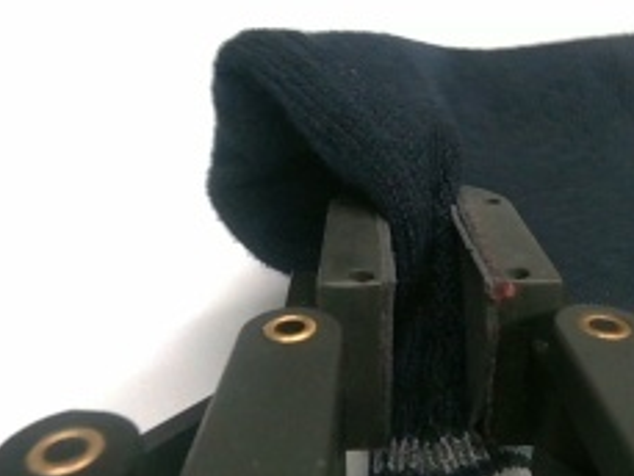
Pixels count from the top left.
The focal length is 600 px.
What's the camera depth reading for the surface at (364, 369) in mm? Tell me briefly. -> Looking through the camera, the surface at (364, 369) is about 83 millimetres away.
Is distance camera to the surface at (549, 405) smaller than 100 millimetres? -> Yes.
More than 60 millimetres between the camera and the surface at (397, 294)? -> Yes.
